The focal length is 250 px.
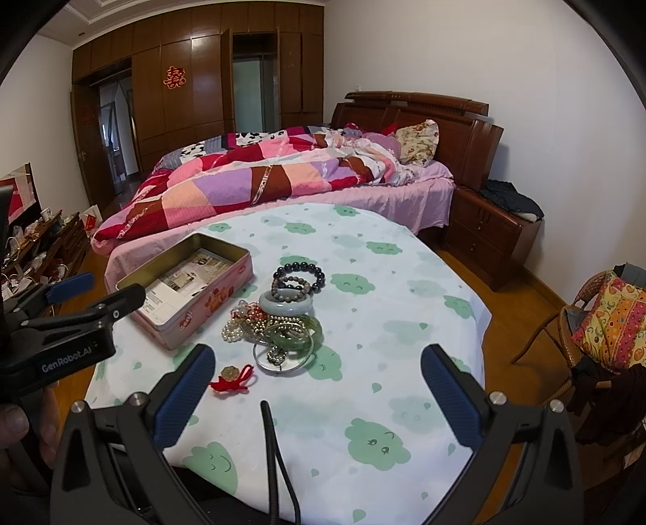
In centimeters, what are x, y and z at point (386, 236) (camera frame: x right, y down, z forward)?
(14.8, -8.2, 49.4)

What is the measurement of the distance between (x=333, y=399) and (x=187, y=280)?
12.27 inches

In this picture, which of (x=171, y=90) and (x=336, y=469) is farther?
(x=171, y=90)

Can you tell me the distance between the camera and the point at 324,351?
11.43 inches

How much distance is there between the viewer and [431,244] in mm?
1561

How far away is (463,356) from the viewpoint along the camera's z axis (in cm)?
26.0

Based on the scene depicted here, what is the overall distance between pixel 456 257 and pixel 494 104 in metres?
1.143

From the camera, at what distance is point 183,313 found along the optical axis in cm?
28.3

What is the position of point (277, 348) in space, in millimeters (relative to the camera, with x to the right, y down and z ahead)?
(-47, 89, 292)

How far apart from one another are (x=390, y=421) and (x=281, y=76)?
11.838ft

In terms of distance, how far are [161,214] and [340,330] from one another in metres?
0.893

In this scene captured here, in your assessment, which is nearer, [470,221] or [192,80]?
[470,221]

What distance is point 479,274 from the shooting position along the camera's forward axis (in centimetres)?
128.7

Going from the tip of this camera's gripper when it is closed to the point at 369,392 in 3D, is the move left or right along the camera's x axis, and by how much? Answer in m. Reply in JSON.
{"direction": "right", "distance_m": 0.057}

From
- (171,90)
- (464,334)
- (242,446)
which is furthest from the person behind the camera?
(171,90)

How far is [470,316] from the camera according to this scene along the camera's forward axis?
0.313 m

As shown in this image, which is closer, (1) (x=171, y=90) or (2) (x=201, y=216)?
(2) (x=201, y=216)

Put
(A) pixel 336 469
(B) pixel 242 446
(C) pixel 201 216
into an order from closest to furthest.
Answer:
(A) pixel 336 469 < (B) pixel 242 446 < (C) pixel 201 216

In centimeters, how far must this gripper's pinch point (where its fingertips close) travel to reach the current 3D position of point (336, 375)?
15.5

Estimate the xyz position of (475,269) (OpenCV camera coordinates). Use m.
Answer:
(0.998, -0.039, 1.315)

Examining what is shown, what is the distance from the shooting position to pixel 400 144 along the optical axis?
146.9 centimetres

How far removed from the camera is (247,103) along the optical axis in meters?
3.166

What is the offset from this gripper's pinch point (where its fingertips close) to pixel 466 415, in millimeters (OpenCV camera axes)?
(50, 11, -67)

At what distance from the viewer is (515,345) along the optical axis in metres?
0.916

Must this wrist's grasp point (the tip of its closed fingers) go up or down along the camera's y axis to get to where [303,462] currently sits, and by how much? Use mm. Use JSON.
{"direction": "down", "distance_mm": 129}

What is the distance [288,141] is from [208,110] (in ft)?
6.990

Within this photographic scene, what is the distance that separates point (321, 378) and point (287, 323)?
0.256 ft
